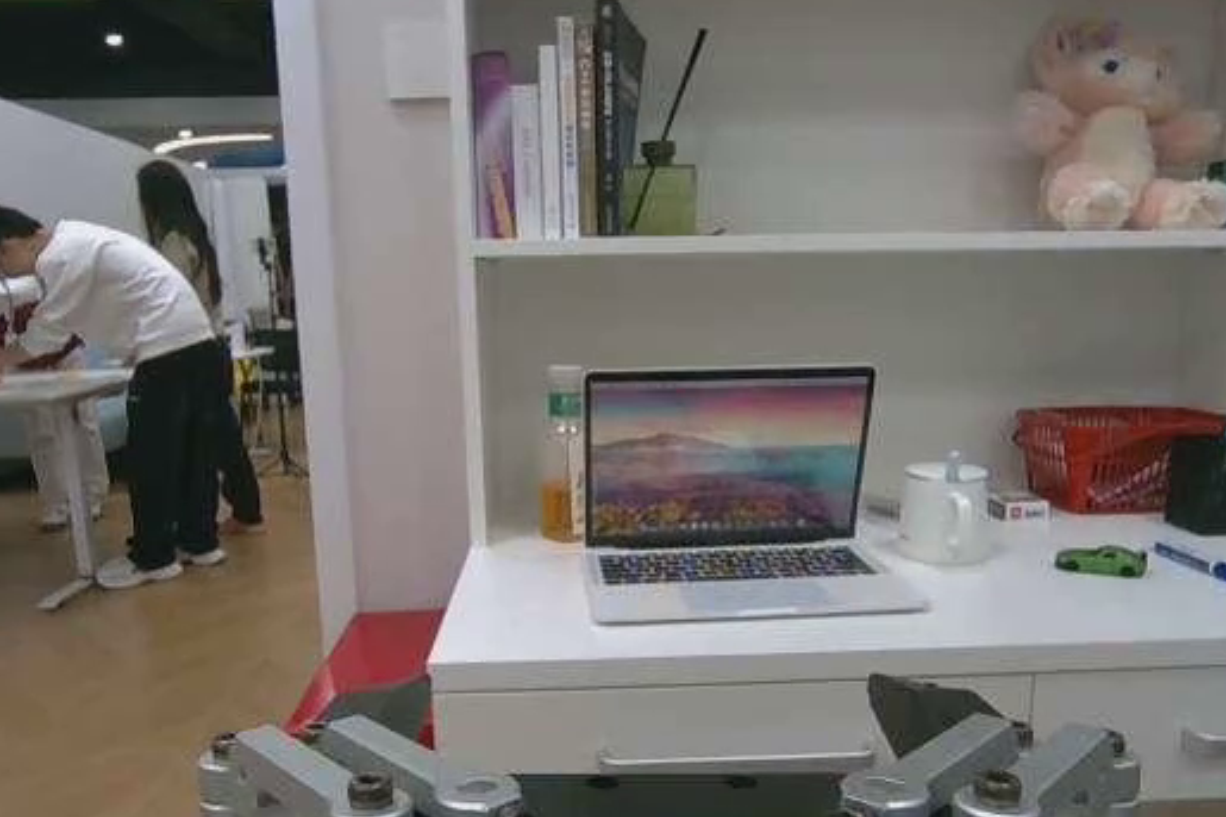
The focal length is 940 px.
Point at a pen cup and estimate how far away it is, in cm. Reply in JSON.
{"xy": [1215, 484], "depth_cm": 106.0}
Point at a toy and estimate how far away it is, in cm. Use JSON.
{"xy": [1101, 565], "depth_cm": 94.6}
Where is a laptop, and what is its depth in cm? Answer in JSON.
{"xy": [734, 489], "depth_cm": 100.2}
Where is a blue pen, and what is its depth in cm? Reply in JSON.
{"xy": [1205, 565], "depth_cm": 95.1}
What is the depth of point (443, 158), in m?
1.225
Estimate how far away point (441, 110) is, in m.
1.212
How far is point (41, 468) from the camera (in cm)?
435.0
